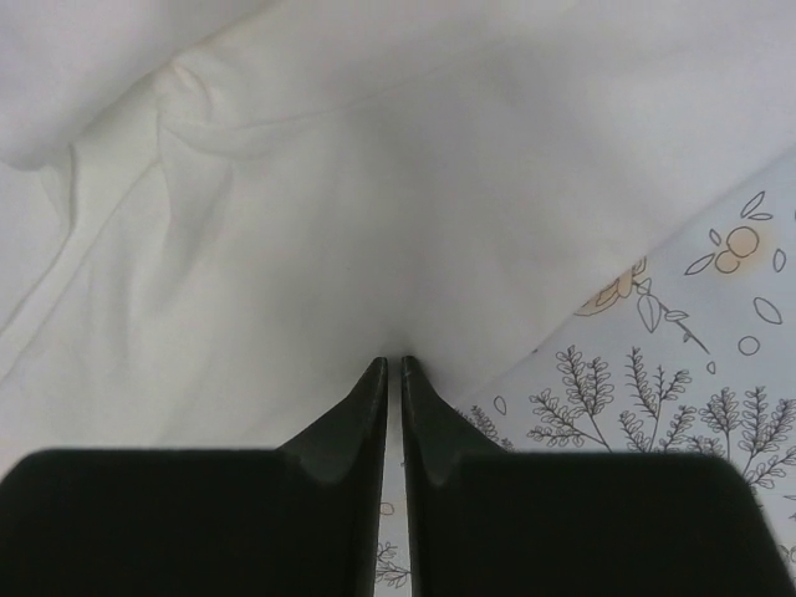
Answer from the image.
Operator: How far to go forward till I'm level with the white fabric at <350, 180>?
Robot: 3.0 cm
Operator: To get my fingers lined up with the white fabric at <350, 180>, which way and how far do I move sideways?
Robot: Left by 1.2 cm
